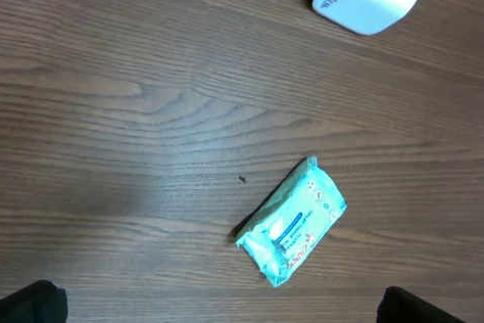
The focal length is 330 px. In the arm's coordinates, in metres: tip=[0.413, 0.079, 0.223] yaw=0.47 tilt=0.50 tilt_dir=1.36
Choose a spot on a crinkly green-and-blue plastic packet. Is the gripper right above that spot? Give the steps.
Crinkly green-and-blue plastic packet: at (280, 235)
Spot straight below the gripper: (137, 202)
Offset right in the picture ≈ 0.137 m
Offset up in the picture ≈ -0.035 m
Picture right, in the arm's axes = (cos(yaw), sin(yaw)) = (cos(0.47), sin(0.47)) = (0.892, 0.453)
Picture up, in the arm's axes = (-sin(yaw), cos(yaw)) = (-0.453, 0.892)
Move = offset right * picture right + offset up * picture up = 0.137 * (0.892, 0.453) + (-0.035) * (-0.453, 0.892) = (0.138, 0.031) m
Target = tip + move = (0.413, 0.079) + (0.138, 0.031) = (0.551, 0.110) m
Length of the move = sqrt(0.138^2 + 0.031^2) = 0.141 m
Lined up (within 0.02 m)? 0.141 >= 0.02, so no
